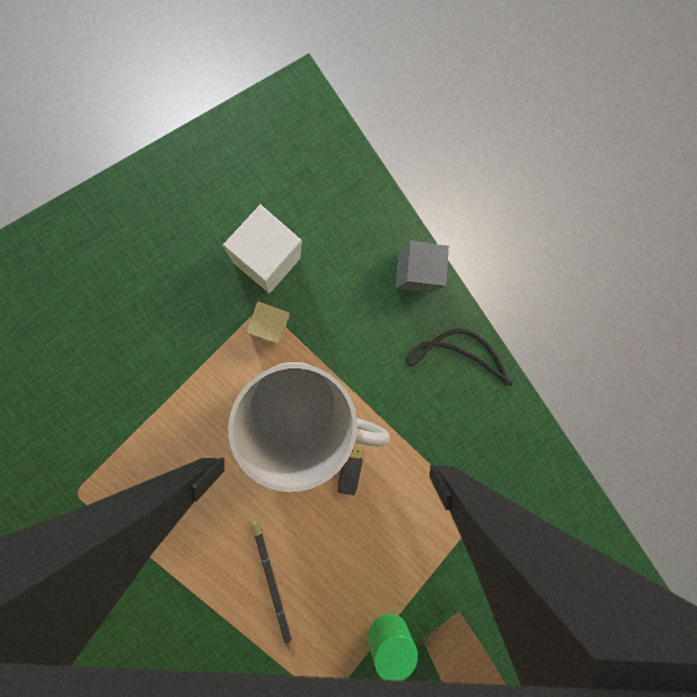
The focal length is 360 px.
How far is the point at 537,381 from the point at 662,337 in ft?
1.915

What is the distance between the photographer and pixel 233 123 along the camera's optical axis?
34.3cm

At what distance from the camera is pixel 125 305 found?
324 millimetres

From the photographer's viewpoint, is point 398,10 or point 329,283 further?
point 398,10

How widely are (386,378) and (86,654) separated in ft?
1.166

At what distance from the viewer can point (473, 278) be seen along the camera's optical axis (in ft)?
4.359

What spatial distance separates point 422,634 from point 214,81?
5.027ft

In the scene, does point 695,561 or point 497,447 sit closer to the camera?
point 497,447

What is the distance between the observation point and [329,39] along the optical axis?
49.85 inches

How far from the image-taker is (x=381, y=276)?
0.362 metres

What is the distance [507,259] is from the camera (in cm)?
135.2

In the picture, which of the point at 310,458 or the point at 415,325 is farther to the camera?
the point at 415,325

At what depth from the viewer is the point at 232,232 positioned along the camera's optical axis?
1.116 ft

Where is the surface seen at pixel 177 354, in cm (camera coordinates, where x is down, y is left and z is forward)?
(0.5, 15.6, 33.0)

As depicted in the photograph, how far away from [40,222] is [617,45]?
2.084 m

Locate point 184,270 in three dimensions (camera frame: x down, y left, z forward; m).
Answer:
(-0.072, 0.151, 0.333)

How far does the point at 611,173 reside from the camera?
56.39 inches
